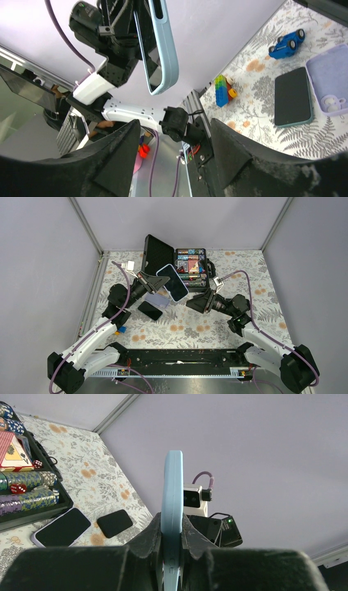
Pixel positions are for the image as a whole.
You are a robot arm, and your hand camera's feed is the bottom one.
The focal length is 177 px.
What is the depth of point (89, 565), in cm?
3.2
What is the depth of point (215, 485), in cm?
79.1
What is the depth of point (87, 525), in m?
0.507
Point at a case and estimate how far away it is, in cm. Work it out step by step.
Location: (172, 488)
Opposite edges: (160, 519), (181, 521)
Size in the image = sqrt((181 - 160)^2 + (521 - 519)^2) = 21 px
True size ≈ 1.2 cm
Distance = focal length * true size / size in the image = 177 * 1.2 / 21 = 10.1 cm
